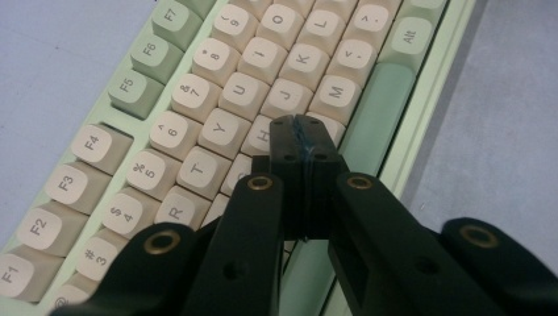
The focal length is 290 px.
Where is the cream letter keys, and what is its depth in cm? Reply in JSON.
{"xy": [230, 99], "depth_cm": 12.1}
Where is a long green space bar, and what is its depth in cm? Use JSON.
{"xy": [367, 112], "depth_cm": 11.4}
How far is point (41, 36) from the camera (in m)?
0.193
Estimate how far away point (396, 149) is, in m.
0.115
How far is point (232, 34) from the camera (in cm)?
12.7
